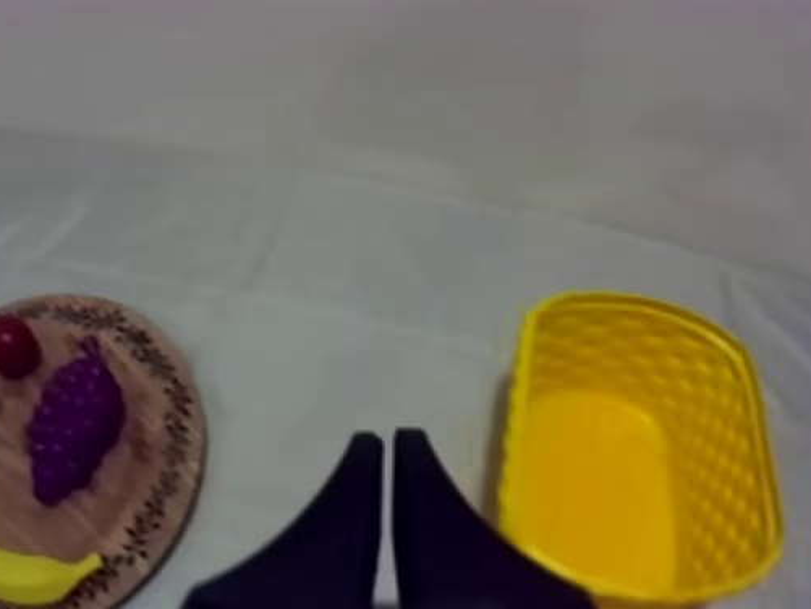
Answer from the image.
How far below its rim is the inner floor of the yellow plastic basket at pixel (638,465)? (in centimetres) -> 10.4
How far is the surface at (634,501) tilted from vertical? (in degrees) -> 89
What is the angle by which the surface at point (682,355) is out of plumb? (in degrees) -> 10
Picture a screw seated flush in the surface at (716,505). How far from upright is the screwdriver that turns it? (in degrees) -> 76
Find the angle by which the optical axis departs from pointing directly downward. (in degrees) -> 41
